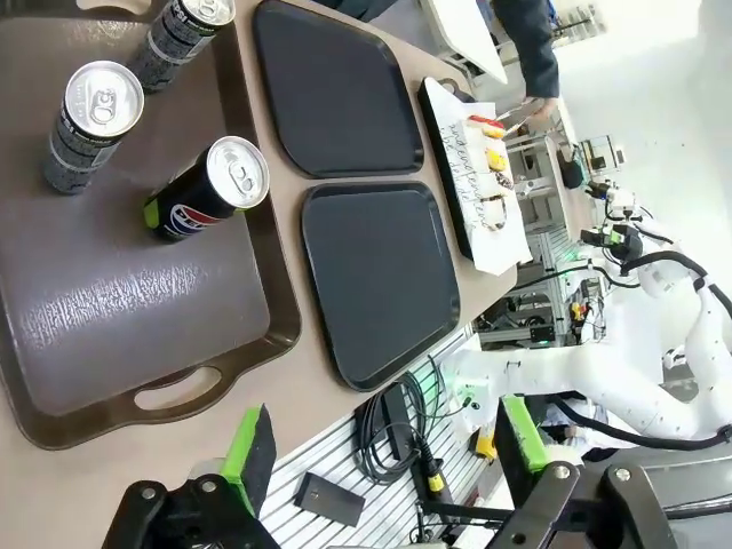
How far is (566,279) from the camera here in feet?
10.032

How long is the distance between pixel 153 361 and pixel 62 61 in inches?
11.05

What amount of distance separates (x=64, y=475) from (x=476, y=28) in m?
1.994

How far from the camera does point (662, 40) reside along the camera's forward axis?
266.0cm

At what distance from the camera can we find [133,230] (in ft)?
0.993

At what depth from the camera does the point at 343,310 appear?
503 mm

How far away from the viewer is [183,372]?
12.90 inches

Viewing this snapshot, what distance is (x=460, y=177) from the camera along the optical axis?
749 mm

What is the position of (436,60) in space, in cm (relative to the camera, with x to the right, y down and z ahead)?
(14.9, -55.9, 86.6)

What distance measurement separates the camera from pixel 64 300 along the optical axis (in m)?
0.251

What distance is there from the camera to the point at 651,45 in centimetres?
275.5

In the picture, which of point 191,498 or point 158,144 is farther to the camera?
point 158,144

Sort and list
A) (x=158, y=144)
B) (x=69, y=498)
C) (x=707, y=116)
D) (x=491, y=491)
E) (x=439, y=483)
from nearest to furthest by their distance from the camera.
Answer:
1. (x=69, y=498)
2. (x=158, y=144)
3. (x=439, y=483)
4. (x=491, y=491)
5. (x=707, y=116)

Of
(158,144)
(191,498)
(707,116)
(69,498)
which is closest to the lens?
(191,498)

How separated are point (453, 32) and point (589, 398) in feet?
4.271

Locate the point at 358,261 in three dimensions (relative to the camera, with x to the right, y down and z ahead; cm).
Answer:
(-2.0, -4.4, 53.9)

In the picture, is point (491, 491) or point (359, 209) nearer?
point (359, 209)

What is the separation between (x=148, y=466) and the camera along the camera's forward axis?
28.8 centimetres

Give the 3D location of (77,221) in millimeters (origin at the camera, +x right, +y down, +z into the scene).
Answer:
(-233, -58, 263)

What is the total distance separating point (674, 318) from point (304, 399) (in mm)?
4005

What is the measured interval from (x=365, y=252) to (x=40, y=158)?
40.7 centimetres

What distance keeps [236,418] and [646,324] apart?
3.051 m

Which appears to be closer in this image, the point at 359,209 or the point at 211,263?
the point at 211,263
